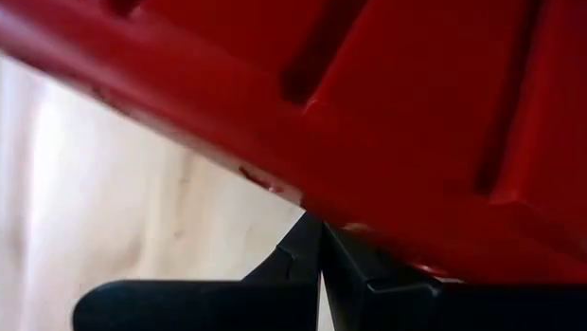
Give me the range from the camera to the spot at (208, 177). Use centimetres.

about 18.0 cm

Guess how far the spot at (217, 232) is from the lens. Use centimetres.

about 18.5 cm

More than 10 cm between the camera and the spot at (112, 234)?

yep

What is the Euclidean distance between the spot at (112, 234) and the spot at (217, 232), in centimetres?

about 7.3 cm

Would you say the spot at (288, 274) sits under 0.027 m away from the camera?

nope

